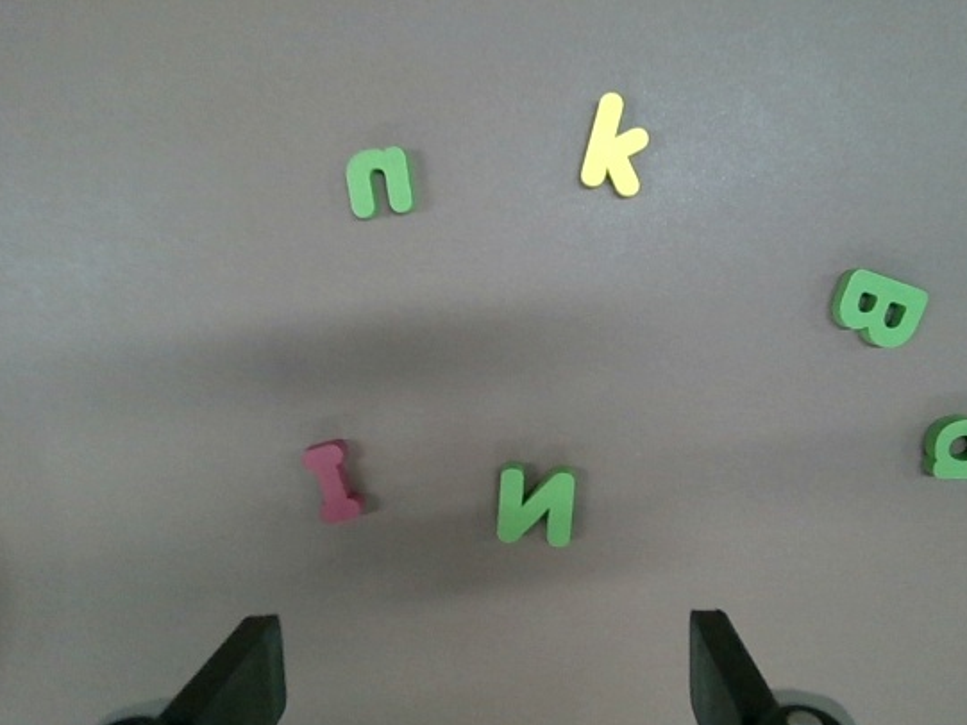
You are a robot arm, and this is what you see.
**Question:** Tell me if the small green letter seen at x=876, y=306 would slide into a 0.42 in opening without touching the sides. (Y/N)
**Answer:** N

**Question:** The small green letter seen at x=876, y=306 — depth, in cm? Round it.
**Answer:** 26 cm

